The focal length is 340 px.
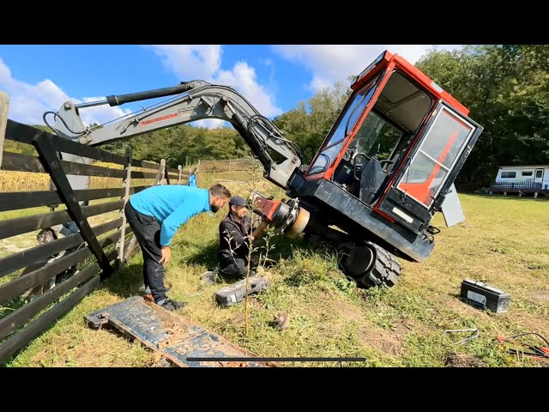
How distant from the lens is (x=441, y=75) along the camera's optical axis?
3791 centimetres

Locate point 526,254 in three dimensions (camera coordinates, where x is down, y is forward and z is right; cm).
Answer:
(100, 708, 518)

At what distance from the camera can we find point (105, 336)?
10.4 ft

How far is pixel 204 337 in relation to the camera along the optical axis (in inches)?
119

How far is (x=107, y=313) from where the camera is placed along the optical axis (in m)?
3.36

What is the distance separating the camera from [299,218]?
4.70 meters

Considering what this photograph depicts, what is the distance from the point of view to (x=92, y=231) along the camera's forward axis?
4164mm

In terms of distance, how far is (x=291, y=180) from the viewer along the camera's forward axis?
6156 millimetres

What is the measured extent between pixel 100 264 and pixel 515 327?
5059 mm

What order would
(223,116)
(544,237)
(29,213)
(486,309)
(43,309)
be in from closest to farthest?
(43,309) < (486,309) < (223,116) < (544,237) < (29,213)

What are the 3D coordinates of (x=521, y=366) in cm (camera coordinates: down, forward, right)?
(144, 307, 220)

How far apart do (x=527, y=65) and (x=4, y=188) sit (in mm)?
39985

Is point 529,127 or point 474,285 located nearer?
point 474,285

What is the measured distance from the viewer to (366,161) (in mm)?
5145

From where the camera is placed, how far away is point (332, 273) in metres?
4.77

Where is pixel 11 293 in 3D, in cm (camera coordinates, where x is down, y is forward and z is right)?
(68, 267, -204)

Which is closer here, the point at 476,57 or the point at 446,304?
the point at 446,304

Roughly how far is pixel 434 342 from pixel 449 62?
43.9 meters

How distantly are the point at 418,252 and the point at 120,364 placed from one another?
3.92m

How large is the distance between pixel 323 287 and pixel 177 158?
51830 mm

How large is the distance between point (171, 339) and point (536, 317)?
14.3 ft

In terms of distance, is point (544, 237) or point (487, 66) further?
point (487, 66)

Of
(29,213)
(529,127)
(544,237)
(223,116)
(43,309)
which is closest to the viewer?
(43,309)
